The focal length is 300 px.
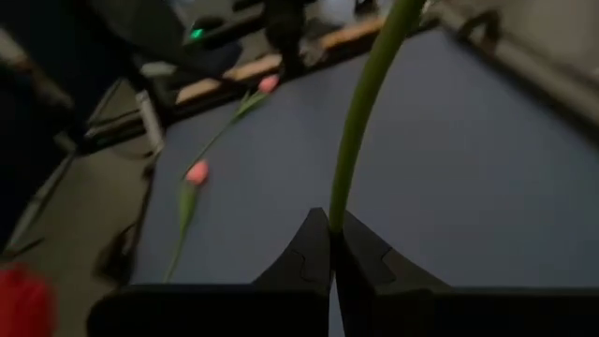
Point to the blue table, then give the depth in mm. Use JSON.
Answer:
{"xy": [468, 168], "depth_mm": 443}

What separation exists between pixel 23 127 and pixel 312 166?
9.386 feet

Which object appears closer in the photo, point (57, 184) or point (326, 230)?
point (326, 230)

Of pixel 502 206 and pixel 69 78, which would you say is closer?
pixel 502 206

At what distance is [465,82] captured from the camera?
0.572 metres

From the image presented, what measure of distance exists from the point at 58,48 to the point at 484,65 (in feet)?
11.186

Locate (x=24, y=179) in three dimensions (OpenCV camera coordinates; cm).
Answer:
(-205.4, 6.6, 223.5)

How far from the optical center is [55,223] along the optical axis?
204.8 cm

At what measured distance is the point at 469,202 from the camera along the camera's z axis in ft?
1.331

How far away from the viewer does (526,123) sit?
1.532ft

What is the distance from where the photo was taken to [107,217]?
6.292 ft

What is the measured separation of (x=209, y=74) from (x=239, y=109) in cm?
11.6

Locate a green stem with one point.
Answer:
(360, 123)

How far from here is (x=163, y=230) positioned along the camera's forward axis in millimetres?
541

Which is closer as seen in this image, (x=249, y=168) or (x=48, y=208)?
(x=249, y=168)

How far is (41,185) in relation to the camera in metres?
2.349

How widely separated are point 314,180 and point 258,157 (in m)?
0.141

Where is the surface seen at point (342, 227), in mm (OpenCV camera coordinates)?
(12, 16, 88)

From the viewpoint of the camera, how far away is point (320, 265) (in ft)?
0.219
